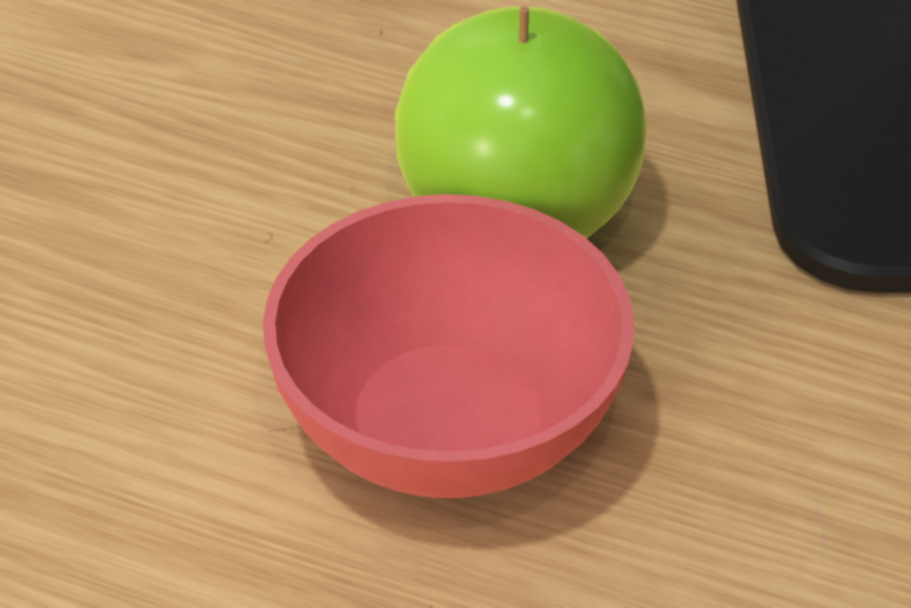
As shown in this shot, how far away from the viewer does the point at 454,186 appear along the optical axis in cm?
59.4

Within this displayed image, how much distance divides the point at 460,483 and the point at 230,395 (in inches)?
3.25

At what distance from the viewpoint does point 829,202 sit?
0.629 metres

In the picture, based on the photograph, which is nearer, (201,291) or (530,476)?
(530,476)

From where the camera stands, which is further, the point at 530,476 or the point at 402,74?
the point at 402,74

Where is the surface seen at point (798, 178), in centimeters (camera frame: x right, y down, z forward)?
(9.4, -3.4, 63.6)

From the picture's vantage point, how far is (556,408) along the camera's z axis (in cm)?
58.0

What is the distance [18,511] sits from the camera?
0.565 meters

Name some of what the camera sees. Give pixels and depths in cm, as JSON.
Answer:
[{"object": "bowl", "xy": [448, 342], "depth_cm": 60.0}]

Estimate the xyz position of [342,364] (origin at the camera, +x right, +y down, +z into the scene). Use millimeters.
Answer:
(-29, 15, 587)

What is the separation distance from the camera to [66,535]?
560 millimetres

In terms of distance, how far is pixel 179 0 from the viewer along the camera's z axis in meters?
0.707

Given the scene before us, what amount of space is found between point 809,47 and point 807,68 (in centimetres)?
1.0

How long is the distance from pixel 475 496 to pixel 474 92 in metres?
0.103

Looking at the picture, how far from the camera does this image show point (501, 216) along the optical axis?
1.932ft

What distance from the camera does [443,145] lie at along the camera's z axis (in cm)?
59.2

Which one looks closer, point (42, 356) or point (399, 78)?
point (42, 356)

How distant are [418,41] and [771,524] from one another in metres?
0.205
